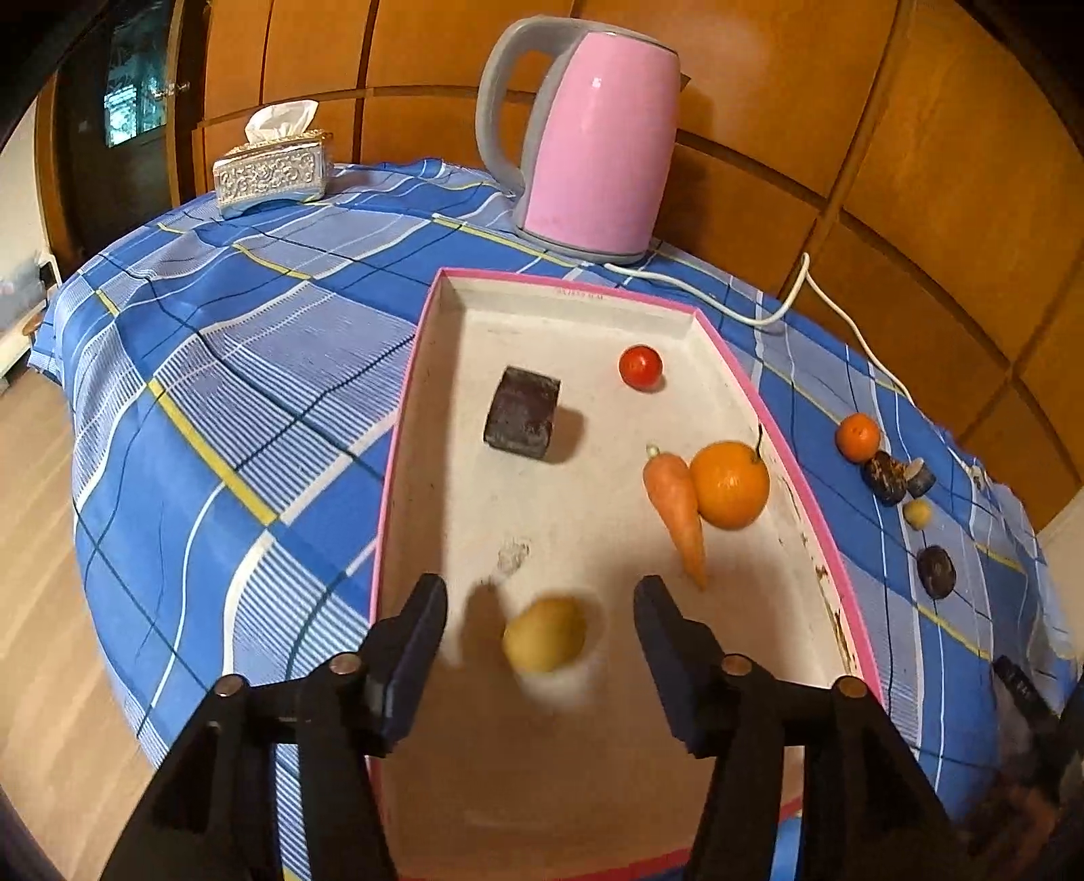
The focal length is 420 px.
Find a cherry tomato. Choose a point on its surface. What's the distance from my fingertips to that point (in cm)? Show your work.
Where the fingertips would meet: at (537, 580), depth ~ 13.1 cm
Cherry tomato: at (641, 365), depth ~ 22.4 cm
Forward = object depth - fingertip depth = 22.4 - 13.1 = 9.3 cm
Right of the fingertips ~ 5.9 cm
Down from the fingertips ~ -9.5 cm
Distance = sqrt(forward**2 + right**2 + down**2) = sqrt(9.3**2 + 5.9**2 + (-9.5)**2) = 14.5 cm
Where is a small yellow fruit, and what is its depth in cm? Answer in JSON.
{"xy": [543, 638], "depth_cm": 12.3}
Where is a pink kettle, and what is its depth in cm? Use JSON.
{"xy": [589, 185], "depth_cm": 29.8}
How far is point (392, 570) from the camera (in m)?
0.129
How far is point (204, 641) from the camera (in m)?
0.137
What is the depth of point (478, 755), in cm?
10.8
